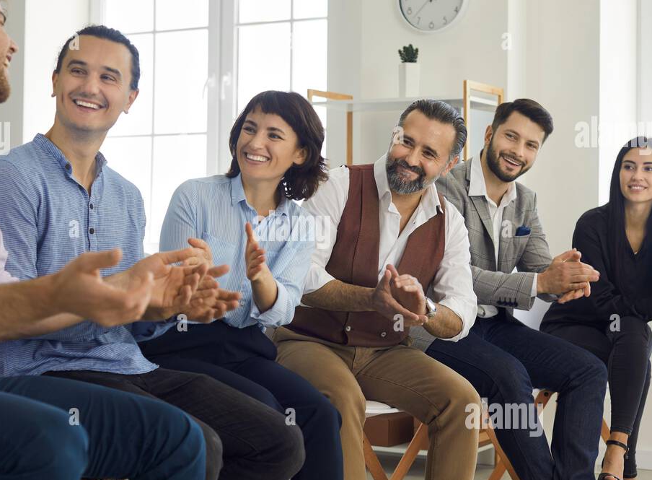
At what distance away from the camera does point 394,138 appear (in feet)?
9.99

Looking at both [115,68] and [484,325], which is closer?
[115,68]

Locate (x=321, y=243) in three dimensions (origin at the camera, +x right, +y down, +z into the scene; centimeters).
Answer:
(-1, 1, 286)

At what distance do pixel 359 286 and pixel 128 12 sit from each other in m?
3.65

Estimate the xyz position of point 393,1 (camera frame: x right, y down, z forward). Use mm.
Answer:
(326, -1154, 4674)

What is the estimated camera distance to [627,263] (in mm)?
3623

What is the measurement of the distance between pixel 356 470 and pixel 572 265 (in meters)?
1.13

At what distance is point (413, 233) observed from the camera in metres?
2.95

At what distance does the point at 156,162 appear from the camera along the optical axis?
576 centimetres

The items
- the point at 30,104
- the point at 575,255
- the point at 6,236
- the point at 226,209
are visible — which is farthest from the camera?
the point at 30,104

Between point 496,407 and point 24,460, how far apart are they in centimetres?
177

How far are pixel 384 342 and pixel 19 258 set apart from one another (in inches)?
47.1

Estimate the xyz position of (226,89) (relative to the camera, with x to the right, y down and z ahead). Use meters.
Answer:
(-0.58, -0.88, 5.56)

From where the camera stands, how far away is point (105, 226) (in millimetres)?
2207

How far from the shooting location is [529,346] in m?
3.22

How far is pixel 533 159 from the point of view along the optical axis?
350 cm

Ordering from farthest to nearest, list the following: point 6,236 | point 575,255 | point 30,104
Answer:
point 30,104 > point 575,255 > point 6,236

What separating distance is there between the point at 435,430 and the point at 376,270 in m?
0.50

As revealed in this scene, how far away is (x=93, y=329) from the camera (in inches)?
80.4

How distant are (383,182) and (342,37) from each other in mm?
2263

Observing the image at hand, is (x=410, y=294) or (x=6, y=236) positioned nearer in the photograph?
(x=6, y=236)

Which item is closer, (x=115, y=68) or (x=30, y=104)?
(x=115, y=68)

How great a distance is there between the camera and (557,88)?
456 cm
